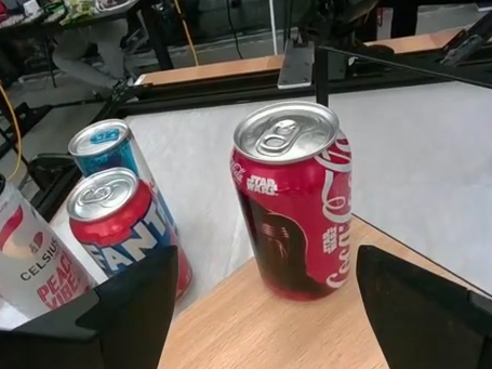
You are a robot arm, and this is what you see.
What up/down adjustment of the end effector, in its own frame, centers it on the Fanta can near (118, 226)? Down 0.044 metres.
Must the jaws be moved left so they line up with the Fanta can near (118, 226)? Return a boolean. True
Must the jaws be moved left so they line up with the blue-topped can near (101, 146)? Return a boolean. True
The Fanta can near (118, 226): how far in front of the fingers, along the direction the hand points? Roughly 0.121 metres.
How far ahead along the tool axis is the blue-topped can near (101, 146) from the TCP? Roughly 0.181 metres.
